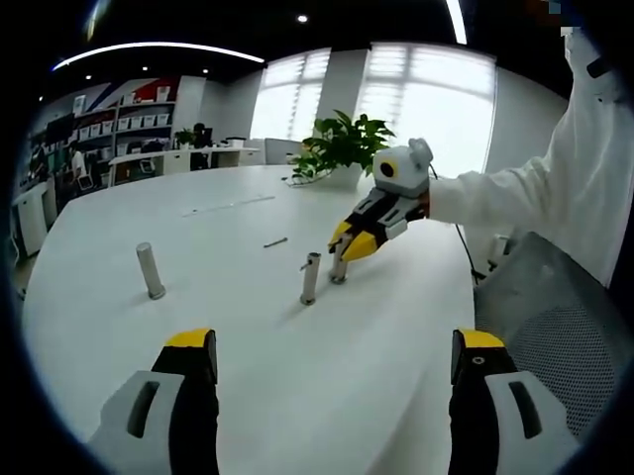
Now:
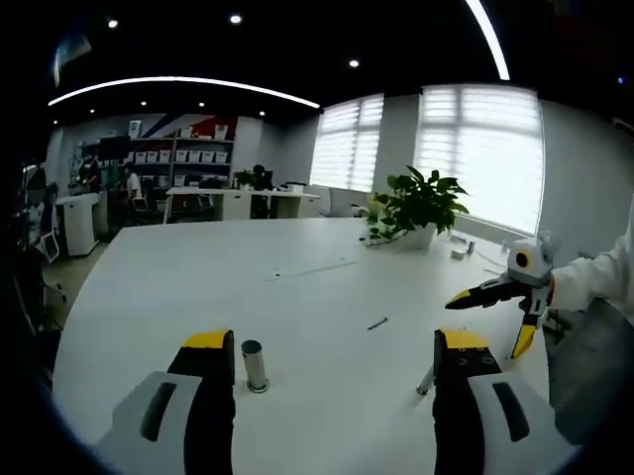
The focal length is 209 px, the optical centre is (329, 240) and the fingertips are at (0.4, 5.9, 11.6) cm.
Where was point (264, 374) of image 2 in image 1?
[158, 278]
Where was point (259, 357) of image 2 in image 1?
[149, 255]
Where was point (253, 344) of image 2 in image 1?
[145, 245]
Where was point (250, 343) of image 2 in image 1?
[143, 244]
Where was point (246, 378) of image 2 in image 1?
[145, 288]
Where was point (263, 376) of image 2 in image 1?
[157, 280]
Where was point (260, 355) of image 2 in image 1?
[150, 253]
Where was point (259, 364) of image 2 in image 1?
[150, 264]
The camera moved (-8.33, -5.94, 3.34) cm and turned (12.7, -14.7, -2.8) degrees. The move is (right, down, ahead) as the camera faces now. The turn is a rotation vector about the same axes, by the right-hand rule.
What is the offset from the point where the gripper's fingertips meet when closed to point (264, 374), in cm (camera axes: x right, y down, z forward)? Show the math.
Same point in image 1: (158, 278)
Lens distortion: too large to triangulate
Depth by eye: about 17.4 cm
Right of the camera: about -6.8 cm
Down from the camera: about 13.9 cm
Offset = (right, down, depth) - fingertips = (-6.8, 13.9, 17.4) - (0.4, 5.9, 11.6) = (-7.2, 8.0, 5.8) cm
Between the fingers? no
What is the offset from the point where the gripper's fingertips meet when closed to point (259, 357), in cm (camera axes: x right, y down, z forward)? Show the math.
Same point in image 1: (149, 255)
Lens distortion: too large to triangulate
Depth by eye: about 16.3 cm
Right of the camera: about -6.6 cm
Down from the camera: about 10.9 cm
Offset = (right, down, depth) - fingertips = (-6.6, 10.9, 16.3) - (0.4, 5.9, 11.6) = (-7.0, 5.0, 4.7) cm
Between the fingers? no
